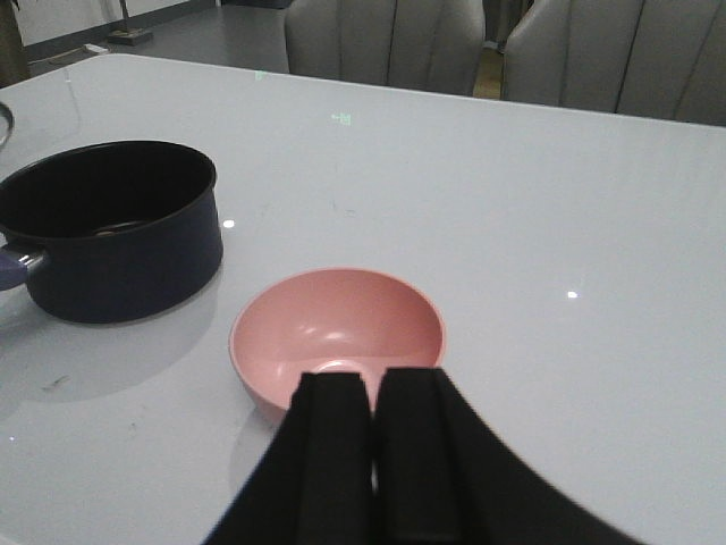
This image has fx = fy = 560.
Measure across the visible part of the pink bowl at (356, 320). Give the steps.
True span: about 13.2 cm
Opposite edges: (232, 357), (441, 322)
Span in the image = sqrt((441 - 232)^2 + (357 - 322)^2) = 212 px
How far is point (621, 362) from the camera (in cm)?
40.6
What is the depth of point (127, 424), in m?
0.37
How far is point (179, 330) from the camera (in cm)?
43.8
